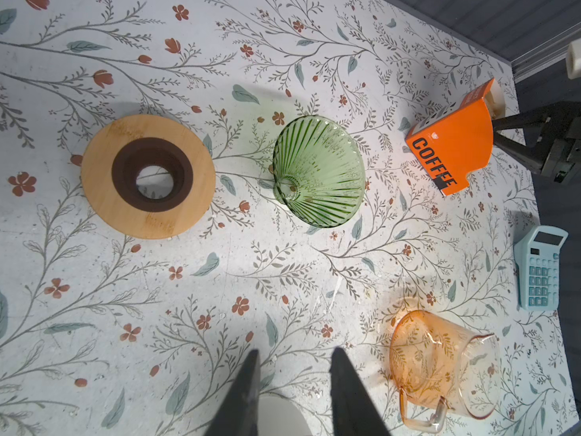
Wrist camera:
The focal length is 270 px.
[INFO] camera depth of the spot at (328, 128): 248 millimetres
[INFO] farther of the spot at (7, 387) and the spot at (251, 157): the spot at (251, 157)
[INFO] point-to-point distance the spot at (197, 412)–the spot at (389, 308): 243 millimetres
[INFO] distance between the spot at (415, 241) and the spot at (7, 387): 435 millimetres
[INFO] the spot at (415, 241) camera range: 388 millimetres
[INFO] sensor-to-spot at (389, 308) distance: 349 millimetres
